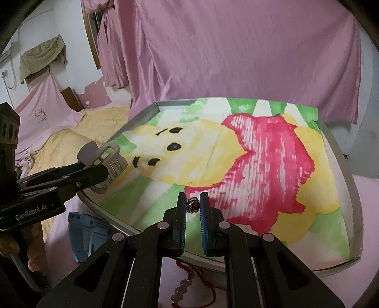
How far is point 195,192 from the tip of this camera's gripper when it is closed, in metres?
0.031

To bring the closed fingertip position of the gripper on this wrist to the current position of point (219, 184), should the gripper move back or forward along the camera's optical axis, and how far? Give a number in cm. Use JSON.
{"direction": "forward", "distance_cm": 3.2}

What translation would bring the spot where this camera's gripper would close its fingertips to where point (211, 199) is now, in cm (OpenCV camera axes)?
(2.2, 0.6, 2.0)

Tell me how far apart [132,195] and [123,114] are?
124.3cm

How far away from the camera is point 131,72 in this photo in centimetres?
78.2

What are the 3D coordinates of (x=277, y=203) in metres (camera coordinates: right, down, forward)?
(0.091, 0.046, 0.129)

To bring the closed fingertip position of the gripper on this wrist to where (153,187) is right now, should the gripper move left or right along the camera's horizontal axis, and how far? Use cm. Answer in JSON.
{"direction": "left", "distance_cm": 4.7}

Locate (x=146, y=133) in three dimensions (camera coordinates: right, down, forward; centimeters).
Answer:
(-8.4, -5.0, 26.7)

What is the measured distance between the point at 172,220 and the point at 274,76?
85.5 cm

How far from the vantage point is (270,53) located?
527 mm

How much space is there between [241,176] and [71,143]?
4.634ft

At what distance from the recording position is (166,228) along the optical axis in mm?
71

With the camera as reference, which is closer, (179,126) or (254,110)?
(254,110)

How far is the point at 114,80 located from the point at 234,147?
4.773 ft

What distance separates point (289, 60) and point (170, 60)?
0.671 meters

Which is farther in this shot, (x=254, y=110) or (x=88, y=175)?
(x=254, y=110)

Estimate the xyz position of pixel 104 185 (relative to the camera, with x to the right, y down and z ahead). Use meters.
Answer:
(-0.102, 0.031, 0.148)

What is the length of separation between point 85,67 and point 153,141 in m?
1.937

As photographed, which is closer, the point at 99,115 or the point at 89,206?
the point at 89,206

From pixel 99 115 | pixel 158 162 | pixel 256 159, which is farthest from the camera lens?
pixel 99 115

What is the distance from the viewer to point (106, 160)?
15.5 centimetres

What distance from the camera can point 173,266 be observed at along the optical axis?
107 mm

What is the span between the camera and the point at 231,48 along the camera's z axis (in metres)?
0.587

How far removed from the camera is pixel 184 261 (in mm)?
86

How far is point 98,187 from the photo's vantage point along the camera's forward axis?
0.476ft

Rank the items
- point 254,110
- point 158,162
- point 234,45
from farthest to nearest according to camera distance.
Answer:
1. point 234,45
2. point 254,110
3. point 158,162

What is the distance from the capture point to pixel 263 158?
179 millimetres
